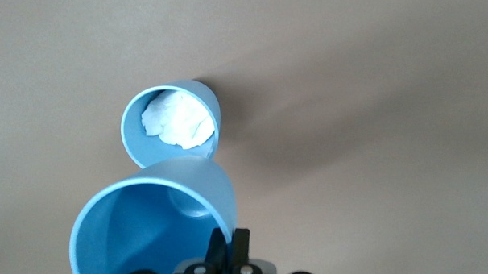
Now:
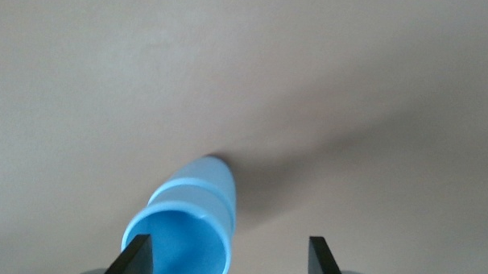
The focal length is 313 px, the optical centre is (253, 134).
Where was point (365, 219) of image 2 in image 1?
[354, 149]
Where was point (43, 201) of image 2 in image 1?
[16, 129]
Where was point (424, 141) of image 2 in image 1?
[420, 66]
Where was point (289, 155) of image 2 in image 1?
[277, 79]
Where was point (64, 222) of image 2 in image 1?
[39, 152]
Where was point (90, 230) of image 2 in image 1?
[68, 160]
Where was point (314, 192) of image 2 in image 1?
[303, 120]
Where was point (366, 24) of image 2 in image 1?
out of view
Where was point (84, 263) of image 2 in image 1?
[63, 195]
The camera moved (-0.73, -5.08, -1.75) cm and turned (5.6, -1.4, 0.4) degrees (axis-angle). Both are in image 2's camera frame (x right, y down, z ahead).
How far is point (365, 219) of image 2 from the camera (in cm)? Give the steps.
In image 1: (354, 149)
Lens distortion: small
Corrected for the turn = (354, 149) rotated by (-5.6, 1.4, -0.4) degrees = (364, 179)
Disparity in y = 179 - 219 = -40 px
Pixels from centre = 179 - 134 = 45 px
Depth = (focal length * move down - pixels from centre * move ahead) / disparity = (313 * (-5.08) - 45 * (-1.75)) / (-40) = (-1590.04 - (-78.75)) / (-40) = -1511.29 / (-40) = 37.8 cm
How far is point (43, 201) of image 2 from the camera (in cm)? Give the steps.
In image 1: (16, 129)
Lens distortion: small
Corrected for the turn = (16, 129) rotated by (-5.6, 1.4, -0.4) degrees = (27, 161)
Disparity in y = 161 - 201 = -40 px
Pixels from centre = 161 - 134 = 27 px
Depth = (focal length * move down - pixels from centre * move ahead) / disparity = (313 * (-5.08) - 27 * (-1.75)) / (-40) = (-1590.04 - (-47.25)) / (-40) = -1542.79 / (-40) = 38.6 cm
